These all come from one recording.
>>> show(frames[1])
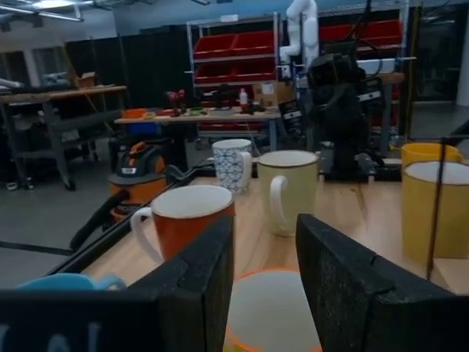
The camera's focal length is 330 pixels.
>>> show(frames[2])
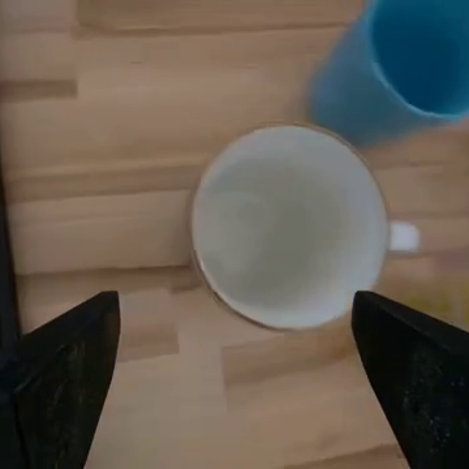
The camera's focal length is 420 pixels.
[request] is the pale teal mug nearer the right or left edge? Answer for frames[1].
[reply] left
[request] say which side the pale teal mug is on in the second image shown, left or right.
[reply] right
